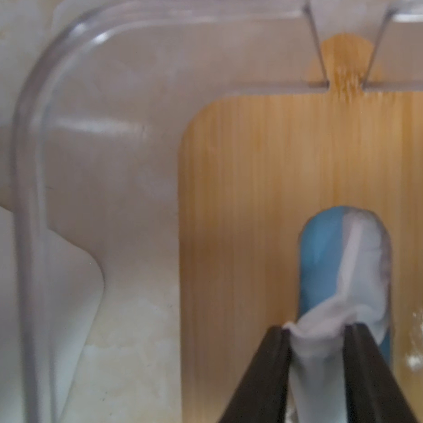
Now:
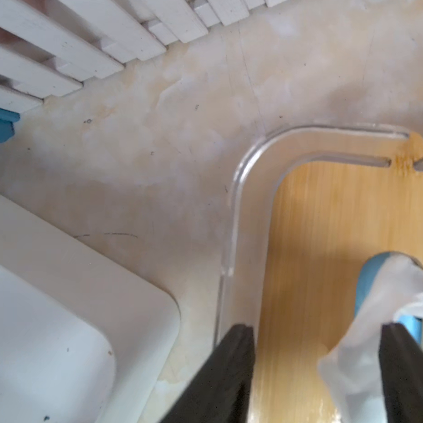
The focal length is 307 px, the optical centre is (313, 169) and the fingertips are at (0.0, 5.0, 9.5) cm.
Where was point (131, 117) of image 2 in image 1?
[23, 42]
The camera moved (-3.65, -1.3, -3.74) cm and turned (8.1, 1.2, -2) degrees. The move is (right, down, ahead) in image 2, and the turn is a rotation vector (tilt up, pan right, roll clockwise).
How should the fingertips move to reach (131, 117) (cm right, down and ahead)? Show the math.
Match in image 1: (23, 42)
Lens distortion: small
Corrected for the turn = (23, 42) rotated by (-8.1, -1.2, 2) degrees = (29, 79)
Shift in x = 29 - 131 = -102 px
Pixels from centre = 29 - 313 = -284 px
Depth = (focal length · move right - pixels from centre · move ahead) / shift = (307 · (-3.65) - (-284) · (-3.74)) / (-102) = (-1120.55 - 1062.16) / (-102) = -2182.71 / (-102) = 21.4 cm
Right of the camera ≈ -12.7 cm
Down from the camera ≈ -3.4 cm
From the fingertips = (right, down, depth) - fingertips = (-12.7, -3.4, 21.4) - (0.0, 5.0, 9.5) = (-12.7, -8.4, 11.9) cm
Between the fingers? no
